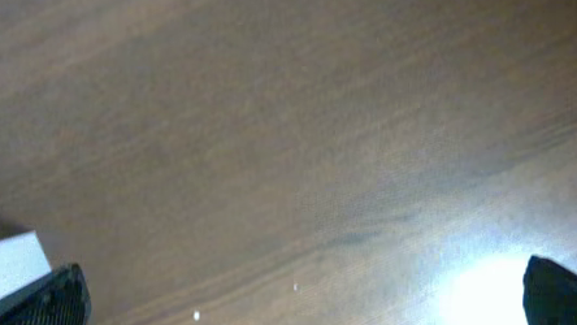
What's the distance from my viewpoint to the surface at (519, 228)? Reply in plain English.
The surface at (519, 228) lies at roughly 40.7 cm from the camera.
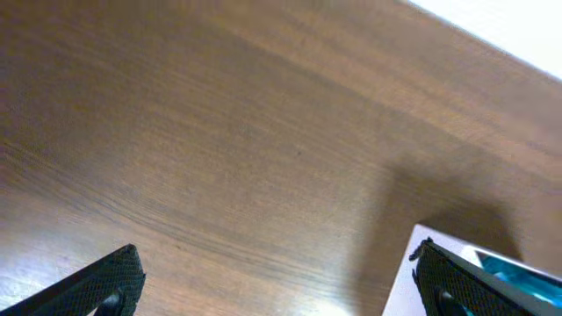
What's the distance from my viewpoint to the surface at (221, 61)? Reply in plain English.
The surface at (221, 61) lies at roughly 36.8 cm from the camera.
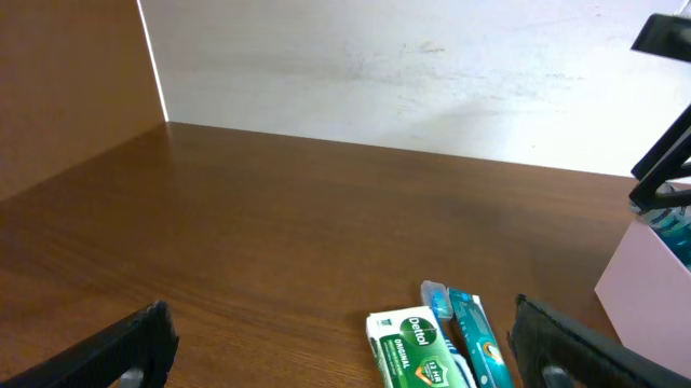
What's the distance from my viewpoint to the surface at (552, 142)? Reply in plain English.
The surface at (552, 142) lies at roughly 56.4 cm from the camera.
